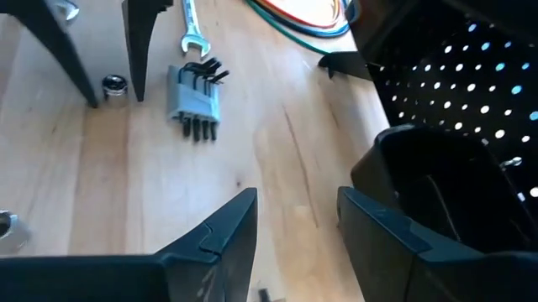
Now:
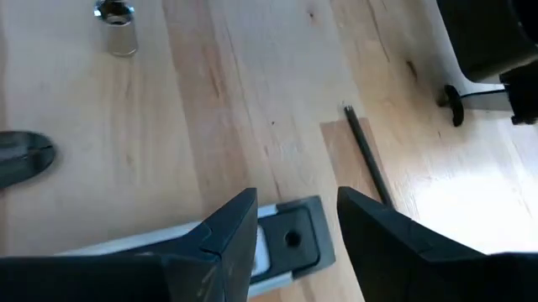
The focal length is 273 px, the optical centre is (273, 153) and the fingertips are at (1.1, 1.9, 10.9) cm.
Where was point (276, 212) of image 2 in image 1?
out of view
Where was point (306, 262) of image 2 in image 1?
out of view
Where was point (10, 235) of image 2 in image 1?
out of view
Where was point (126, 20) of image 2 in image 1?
[5, 233]
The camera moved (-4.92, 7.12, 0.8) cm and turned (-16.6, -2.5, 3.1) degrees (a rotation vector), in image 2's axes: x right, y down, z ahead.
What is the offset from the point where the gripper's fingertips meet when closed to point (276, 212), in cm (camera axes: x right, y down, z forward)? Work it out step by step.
Match in image 1: out of view, so can't triangulate
Depth: about 14.6 cm
Right of the camera = (x - centre x) * depth / focal length = (276 - 273) * 14.6 / 273 = 0.2 cm
Down from the camera = (y - centre y) * depth / focal length = (212 - 153) * 14.6 / 273 = 3.2 cm
From the fingertips = (right, down, depth) - fingertips = (0.2, 3.2, 14.6) - (1.1, 1.9, 10.9) = (-0.9, 1.3, 3.7) cm
Between the fingers? no
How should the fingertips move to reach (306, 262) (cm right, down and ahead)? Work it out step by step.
Match in image 1: out of view, so can't triangulate
Depth: about 14.4 cm
Right of the camera: about 1.7 cm
Down from the camera: about 5.9 cm
From the fingertips = (right, down, depth) - fingertips = (1.7, 5.9, 14.4) - (1.1, 1.9, 10.9) = (0.6, 4.0, 3.5) cm
Between the fingers? no
